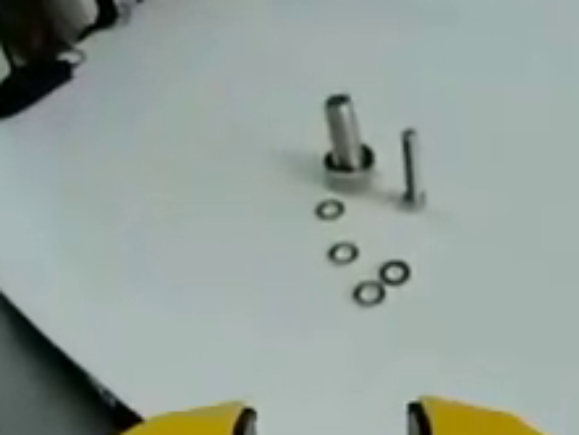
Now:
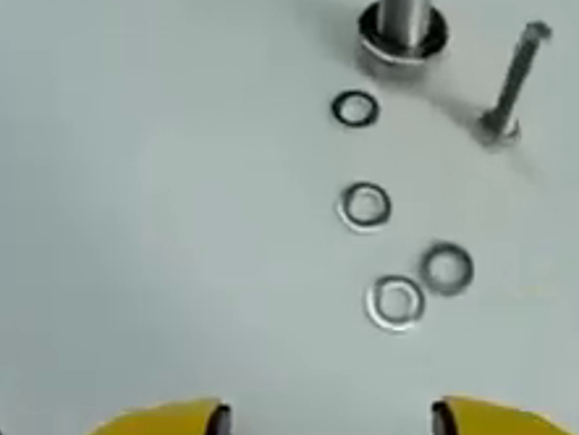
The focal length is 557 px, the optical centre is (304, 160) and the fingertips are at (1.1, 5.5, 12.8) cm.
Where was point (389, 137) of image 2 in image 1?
[352, 219]
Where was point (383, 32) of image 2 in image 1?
[338, 164]
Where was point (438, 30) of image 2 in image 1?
[368, 155]
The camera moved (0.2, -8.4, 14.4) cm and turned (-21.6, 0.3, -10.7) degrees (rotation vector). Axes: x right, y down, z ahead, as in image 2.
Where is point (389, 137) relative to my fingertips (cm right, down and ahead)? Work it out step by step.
Same point in image 1: (352, 219)
Lens distortion: small
Corrected for the turn = (352, 219) rotated by (21.6, -0.3, 10.7) degrees = (358, 14)
Shift in y = 14 − 137 = -123 px
Pixels from centre = 14 − 160 = -146 px
Depth = (focal length × move down − pixels from centre × move ahead) / shift = (557 × (-8.4) − (-146) × 14.4) / (-123) = (-4678.8 − (-2102.4)) / (-123) = -2576.4 / (-123) = 20.9 cm
Right of the camera = (x − centre x) × depth / focal length = (389 − 304) × 20.9 / 557 = 3.2 cm
Down from the camera = (y − centre y) × depth / focal length = (137 − 160) × 20.9 / 557 = -0.9 cm
Offset = (right, down, depth) − fingertips = (3.2, -0.9, 20.9) − (1.1, 5.5, 12.8) = (2.1, -6.4, 8.1) cm
Between the fingers? no
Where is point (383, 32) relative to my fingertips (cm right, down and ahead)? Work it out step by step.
Same point in image 1: (338, 164)
Lens distortion: small
Corrected for the turn = (338, 164) rotated by (21.6, -0.3, 10.7) degrees = (357, -48)
Shift in y = -48 − 32 = -80 px
Pixels from centre = -48 − 160 = -208 px
Depth = (focal length × move down − pixels from centre × move ahead) / shift = (557 × (-8.4) − (-208) × 14.4) / (-80) = (-4678.8 − (-2995.2)) / (-80) = -1683.6 / (-80) = 21.0 cm
Right of the camera ≈ 3.1 cm
Down from the camera ≈ -5.0 cm
Offset = (right, down, depth) − fingertips = (3.1, -5.0, 21.0) − (1.1, 5.5, 12.8) = (2.0, -10.5, 8.2) cm
Between the fingers? no
